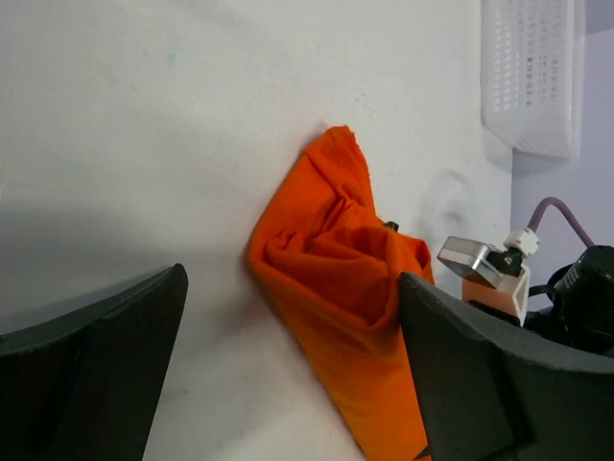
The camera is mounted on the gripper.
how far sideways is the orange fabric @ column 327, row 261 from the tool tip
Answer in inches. 0.6 inches to the right.
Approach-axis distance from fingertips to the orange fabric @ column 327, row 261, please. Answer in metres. 0.016 metres ahead.
